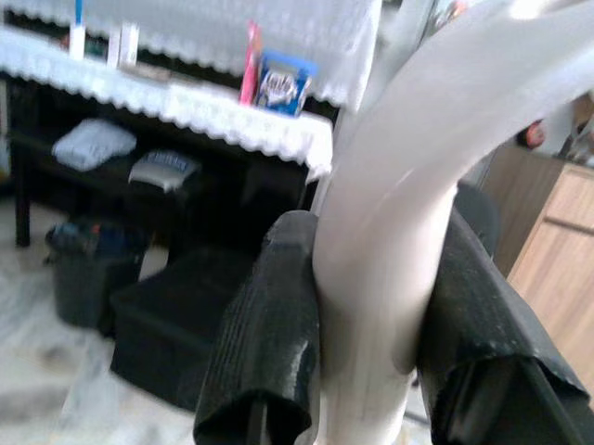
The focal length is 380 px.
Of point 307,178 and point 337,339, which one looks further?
point 307,178

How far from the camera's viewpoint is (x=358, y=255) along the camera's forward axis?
0.194ft

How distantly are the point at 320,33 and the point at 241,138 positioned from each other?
474mm

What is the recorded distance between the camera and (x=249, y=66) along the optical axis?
111.8 cm

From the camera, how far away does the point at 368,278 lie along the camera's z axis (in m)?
0.060

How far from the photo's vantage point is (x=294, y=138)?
3.592 ft

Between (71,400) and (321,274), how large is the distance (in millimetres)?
1090

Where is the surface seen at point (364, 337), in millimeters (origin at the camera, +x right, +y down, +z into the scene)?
(12, 22, 67)

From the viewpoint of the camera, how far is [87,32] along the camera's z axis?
1369 millimetres

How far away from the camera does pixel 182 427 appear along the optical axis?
90.0cm

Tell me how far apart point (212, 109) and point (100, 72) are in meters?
0.376

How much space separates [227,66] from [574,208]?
1.227 meters

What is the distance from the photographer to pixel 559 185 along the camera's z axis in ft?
3.643

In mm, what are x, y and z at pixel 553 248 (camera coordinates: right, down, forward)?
(795, 102, 1164)

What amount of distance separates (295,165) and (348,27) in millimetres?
515

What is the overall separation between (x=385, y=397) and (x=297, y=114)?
44.89 inches

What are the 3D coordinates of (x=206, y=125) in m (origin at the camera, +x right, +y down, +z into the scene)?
(-0.282, -0.276, 1.128)

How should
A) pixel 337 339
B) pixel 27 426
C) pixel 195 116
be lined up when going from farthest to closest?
pixel 195 116
pixel 27 426
pixel 337 339

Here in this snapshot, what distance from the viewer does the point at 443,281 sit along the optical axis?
6.3 cm

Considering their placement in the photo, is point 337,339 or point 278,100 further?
point 278,100

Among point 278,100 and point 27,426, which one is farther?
point 278,100

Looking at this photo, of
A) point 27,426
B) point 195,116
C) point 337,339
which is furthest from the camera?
point 195,116

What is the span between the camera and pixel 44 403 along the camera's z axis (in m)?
0.876
